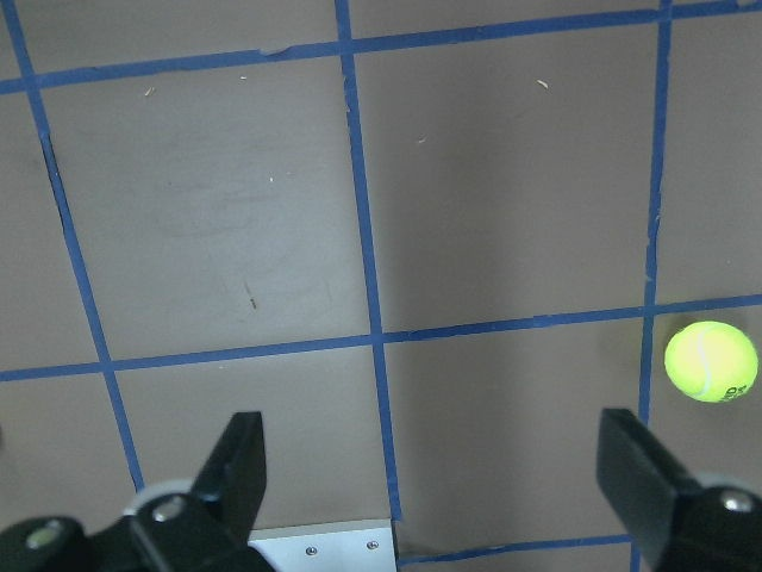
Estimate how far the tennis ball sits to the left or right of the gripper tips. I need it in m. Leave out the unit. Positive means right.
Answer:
0.237
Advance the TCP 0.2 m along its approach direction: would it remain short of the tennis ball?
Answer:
yes
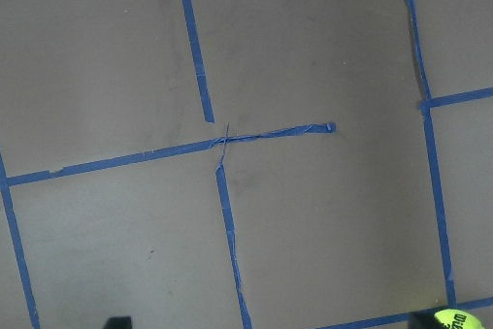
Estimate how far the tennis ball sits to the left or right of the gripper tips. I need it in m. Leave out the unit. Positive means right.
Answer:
0.229
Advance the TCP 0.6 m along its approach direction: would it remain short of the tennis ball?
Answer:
no
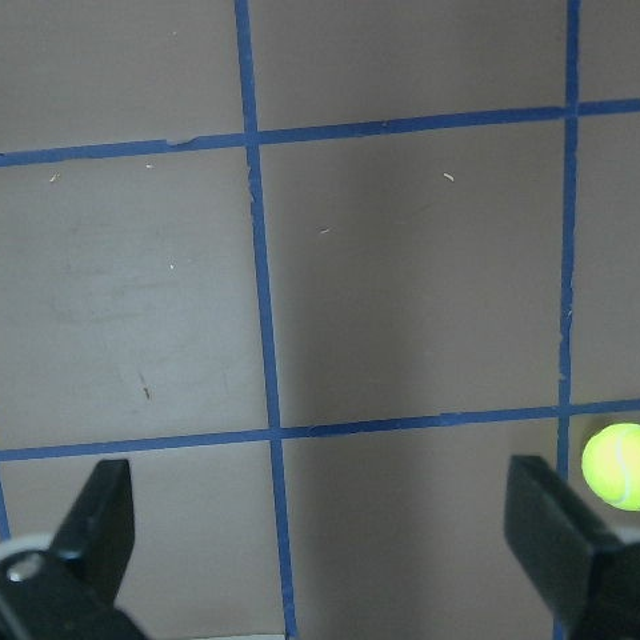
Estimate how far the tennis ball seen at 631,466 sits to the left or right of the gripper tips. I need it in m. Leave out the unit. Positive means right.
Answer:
0.250
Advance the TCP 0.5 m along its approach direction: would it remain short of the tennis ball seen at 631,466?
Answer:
no
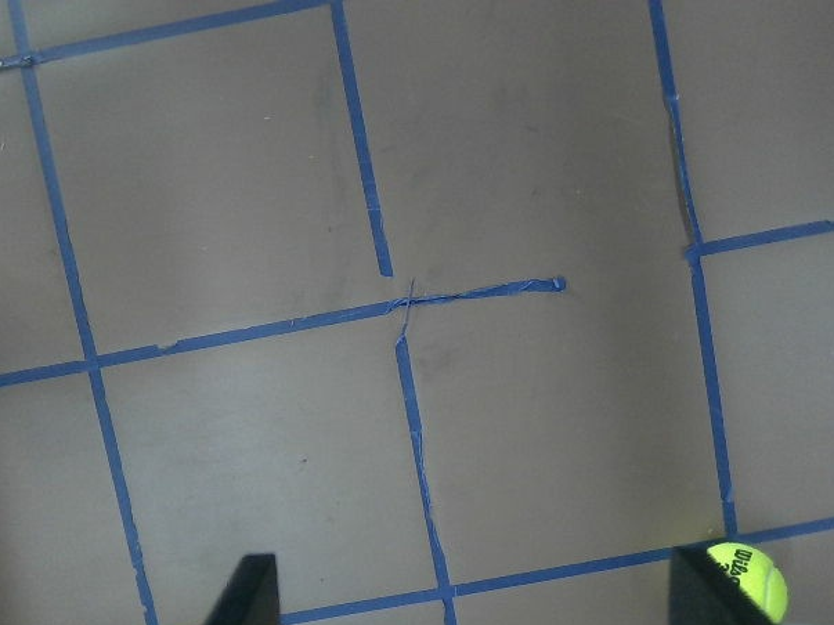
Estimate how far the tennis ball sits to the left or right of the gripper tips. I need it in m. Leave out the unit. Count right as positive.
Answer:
0.229
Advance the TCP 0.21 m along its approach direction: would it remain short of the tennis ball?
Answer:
yes
